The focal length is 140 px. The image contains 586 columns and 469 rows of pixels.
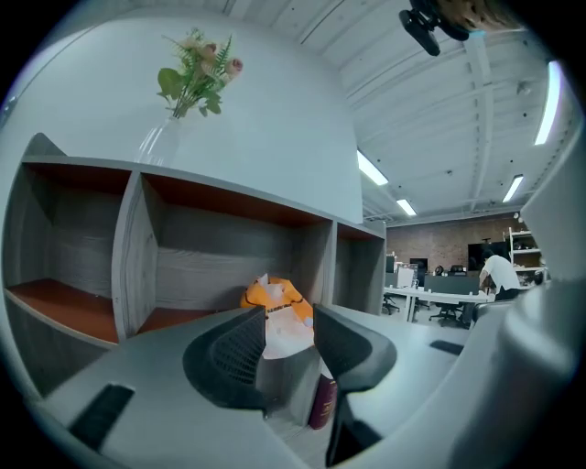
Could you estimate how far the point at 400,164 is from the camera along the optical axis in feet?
6.70

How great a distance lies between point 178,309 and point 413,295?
2.52 m

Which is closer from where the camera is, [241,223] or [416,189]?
[241,223]

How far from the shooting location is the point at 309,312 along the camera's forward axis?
19.3 centimetres

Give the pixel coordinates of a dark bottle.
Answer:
(322, 403)

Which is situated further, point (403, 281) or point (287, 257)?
point (403, 281)

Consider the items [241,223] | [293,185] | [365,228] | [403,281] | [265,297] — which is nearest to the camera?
[265,297]

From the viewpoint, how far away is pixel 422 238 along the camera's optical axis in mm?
3490

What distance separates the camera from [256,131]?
0.33m

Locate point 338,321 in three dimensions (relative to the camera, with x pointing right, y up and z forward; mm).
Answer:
(25, -49, 69)

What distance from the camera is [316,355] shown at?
0.23 meters

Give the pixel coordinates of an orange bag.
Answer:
[273, 301]

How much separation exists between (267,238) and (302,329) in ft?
0.68

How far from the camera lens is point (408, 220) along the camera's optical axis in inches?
153.18

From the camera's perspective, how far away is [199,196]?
7.21 inches

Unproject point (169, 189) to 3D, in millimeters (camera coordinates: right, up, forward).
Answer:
(-179, 68, 155)

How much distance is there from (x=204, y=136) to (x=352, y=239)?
1.712 ft

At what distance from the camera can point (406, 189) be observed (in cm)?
275.1

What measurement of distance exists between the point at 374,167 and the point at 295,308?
2219 mm
